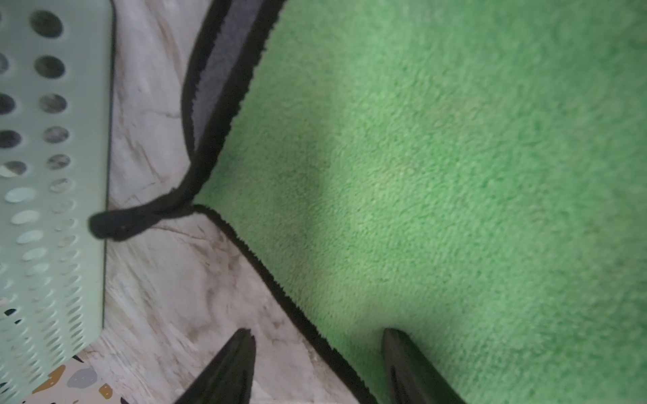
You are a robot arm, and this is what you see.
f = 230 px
1. Looking at the wrist camera feed, what's the up/down separation between the pale green perforated basket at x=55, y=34 and the gripper's pointing line? Use millimetres.
up by 104 mm
2. Given the gripper's current pointing direction, how far ahead of the fingertips is the pale green perforated basket? Use millimetres.
approximately 36 mm
3. In which lateral direction, left or right, does the pale green perforated basket sit relative to the gripper?
left
